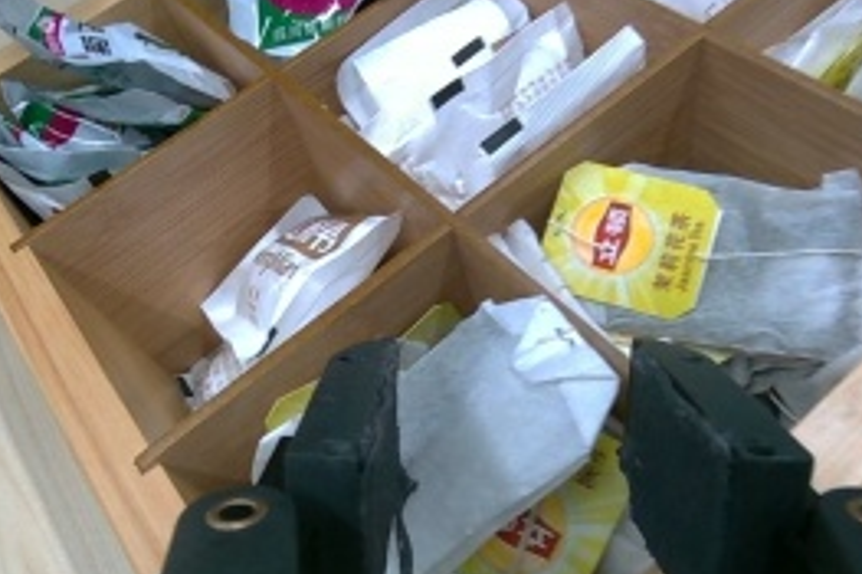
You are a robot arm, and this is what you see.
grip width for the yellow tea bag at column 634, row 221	3.1 cm
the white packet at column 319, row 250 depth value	15.9 cm
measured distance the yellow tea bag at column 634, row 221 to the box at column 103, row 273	12.4 cm
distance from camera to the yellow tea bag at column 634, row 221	14.1 cm
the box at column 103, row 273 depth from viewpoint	17.1 cm
